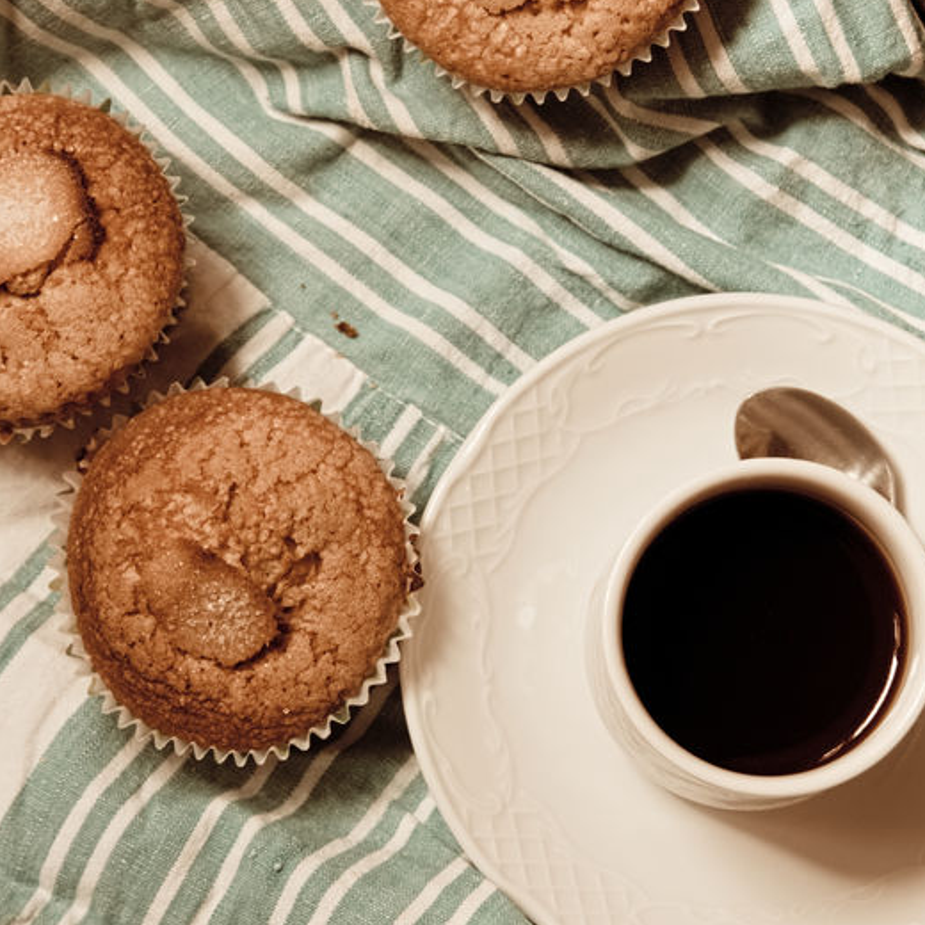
The muffin at (237, 568) has a width of 72 millimeters.
